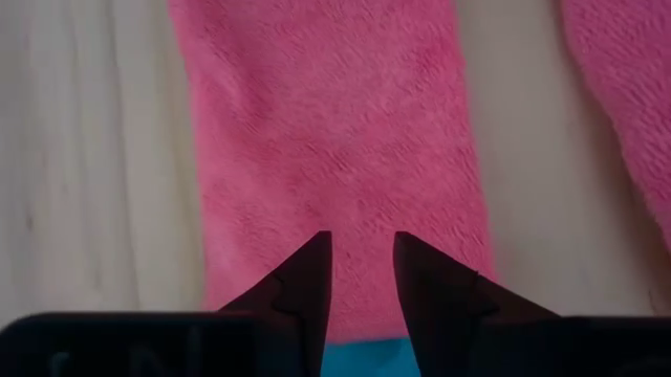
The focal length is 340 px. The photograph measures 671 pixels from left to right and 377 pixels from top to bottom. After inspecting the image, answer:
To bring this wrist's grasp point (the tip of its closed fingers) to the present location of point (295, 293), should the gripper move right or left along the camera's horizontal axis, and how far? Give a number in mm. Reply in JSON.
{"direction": "left", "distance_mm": 18}

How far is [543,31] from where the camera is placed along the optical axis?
0.465ft

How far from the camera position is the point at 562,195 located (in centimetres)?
13.2

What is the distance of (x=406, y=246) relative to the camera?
9.3 centimetres

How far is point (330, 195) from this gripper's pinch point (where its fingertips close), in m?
0.04

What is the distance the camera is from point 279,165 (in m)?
0.15

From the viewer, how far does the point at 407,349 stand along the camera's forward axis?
5.38 inches

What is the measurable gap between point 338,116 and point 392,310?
0.09m

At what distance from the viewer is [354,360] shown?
14.0 cm

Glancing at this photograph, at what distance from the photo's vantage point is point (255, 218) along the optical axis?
0.15 meters

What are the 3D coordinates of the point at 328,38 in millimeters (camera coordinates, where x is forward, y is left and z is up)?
(155, 4, 70)

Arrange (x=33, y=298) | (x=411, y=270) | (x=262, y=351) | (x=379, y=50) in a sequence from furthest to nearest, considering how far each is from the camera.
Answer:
(x=33, y=298)
(x=379, y=50)
(x=411, y=270)
(x=262, y=351)

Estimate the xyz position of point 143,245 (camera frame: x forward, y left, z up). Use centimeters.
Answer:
(17.5, 10.1, -2.8)

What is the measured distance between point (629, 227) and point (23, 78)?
0.32 metres

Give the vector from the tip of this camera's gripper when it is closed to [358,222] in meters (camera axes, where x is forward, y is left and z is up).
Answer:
(0.034, 0.002, 0.006)

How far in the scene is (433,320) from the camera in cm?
7.5

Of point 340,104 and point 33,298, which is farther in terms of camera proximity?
point 33,298

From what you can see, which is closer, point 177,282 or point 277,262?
point 277,262

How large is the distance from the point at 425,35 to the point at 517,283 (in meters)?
0.11

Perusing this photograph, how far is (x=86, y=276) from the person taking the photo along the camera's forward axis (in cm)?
17.9

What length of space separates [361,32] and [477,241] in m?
0.10

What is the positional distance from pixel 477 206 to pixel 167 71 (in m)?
0.17

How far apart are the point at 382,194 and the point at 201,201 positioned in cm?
8.4

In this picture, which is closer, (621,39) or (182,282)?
(621,39)

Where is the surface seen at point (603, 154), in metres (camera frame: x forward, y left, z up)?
(0.132, -0.104, 0.015)

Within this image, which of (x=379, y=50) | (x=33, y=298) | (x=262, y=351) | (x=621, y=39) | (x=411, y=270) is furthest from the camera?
(x=33, y=298)

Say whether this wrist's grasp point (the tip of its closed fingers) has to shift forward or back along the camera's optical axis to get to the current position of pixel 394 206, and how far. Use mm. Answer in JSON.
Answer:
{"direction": "forward", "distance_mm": 33}
